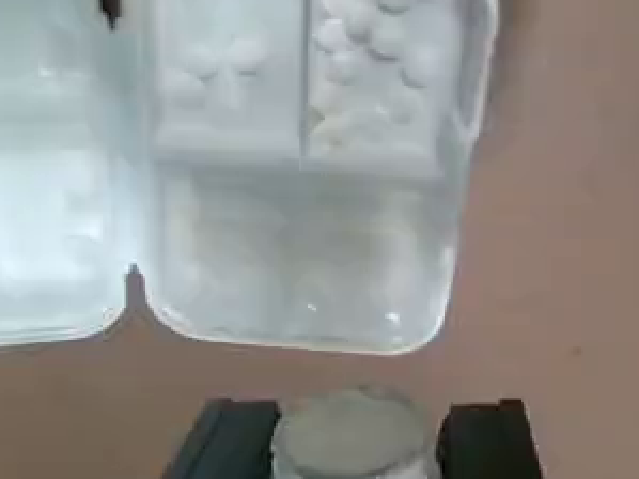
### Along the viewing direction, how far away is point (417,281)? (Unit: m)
Roughly 0.203 m from the viewpoint.

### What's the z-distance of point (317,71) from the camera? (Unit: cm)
Point (317,71) sits about 17.7 cm away.

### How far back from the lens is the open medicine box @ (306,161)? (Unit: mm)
It's about 188 mm away.

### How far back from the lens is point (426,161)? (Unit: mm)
Approximately 185 mm.

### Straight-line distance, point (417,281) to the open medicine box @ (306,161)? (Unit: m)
Around 0.042 m.

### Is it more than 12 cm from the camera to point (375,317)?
yep

